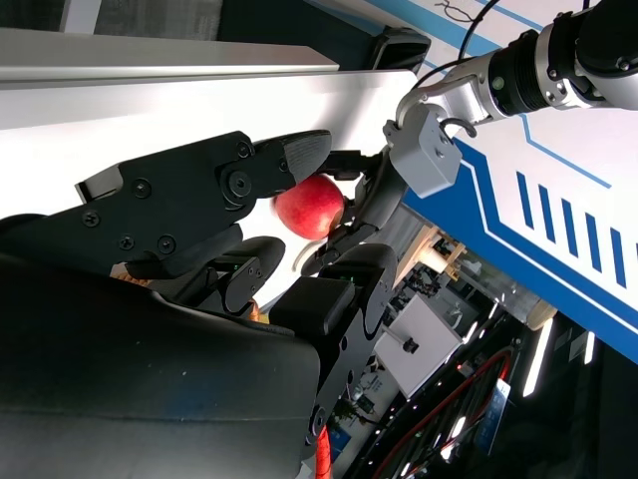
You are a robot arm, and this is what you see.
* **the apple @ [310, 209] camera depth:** 43.6 centimeters.
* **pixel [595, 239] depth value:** 88.1 centimeters.
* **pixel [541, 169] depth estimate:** 87.8 centimeters.
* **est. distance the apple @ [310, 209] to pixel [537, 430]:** 282.6 centimeters.
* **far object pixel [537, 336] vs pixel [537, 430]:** Pixel [537, 336].
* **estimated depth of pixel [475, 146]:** 93.9 centimeters.
